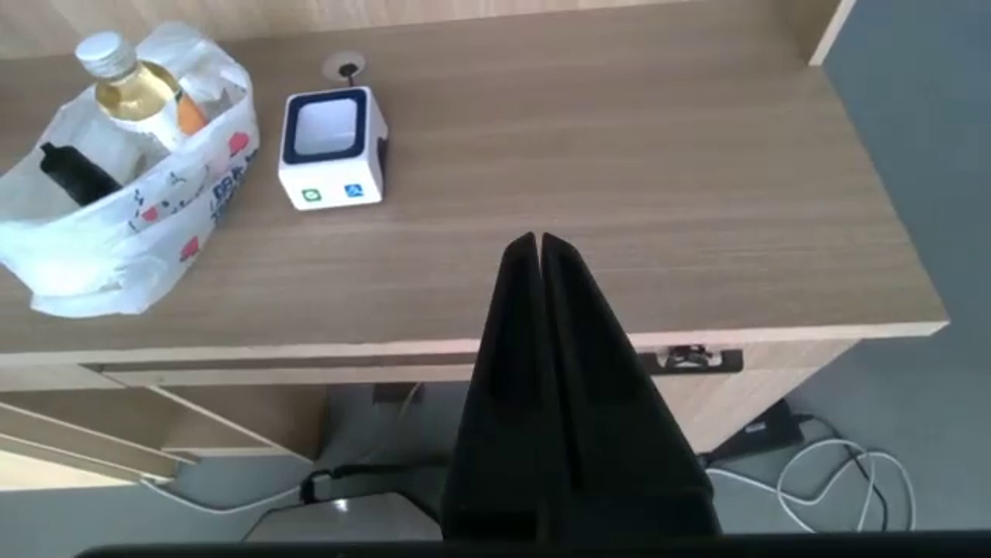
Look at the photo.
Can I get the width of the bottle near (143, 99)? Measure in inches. about 2.5 in
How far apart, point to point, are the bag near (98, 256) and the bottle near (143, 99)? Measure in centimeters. about 14.5 cm
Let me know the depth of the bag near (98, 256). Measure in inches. about 17.2 in
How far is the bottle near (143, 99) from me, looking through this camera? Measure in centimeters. about 44.9 cm
